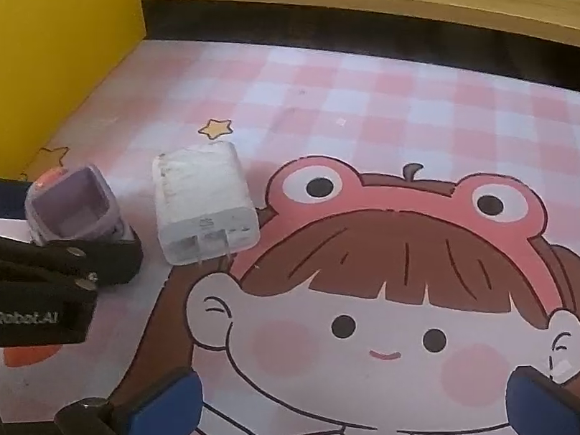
Seen from the camera, the small white box at x=207, y=217 lies at a depth of 0.221 metres.
Width-wise, the small white box at x=207, y=217 comes in at 0.041 metres.
